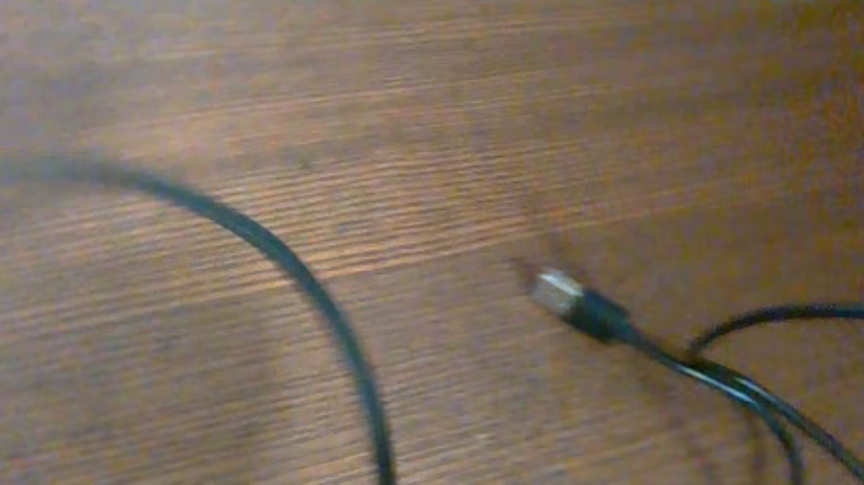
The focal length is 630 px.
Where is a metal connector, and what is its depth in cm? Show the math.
Location: (553, 291)
Edge pixels: (535, 281), (576, 302)
Size in pixels = sqrt((576 - 535)**2 + (302 - 281)**2) = 46 px
Physical size ~ 1.5 cm
Depth = focal length * physical size / size in pixels = 630 * 1.5 / 46 = 20.5 cm
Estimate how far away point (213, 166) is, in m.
0.210
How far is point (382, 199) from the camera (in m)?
0.214
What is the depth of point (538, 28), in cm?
26.1
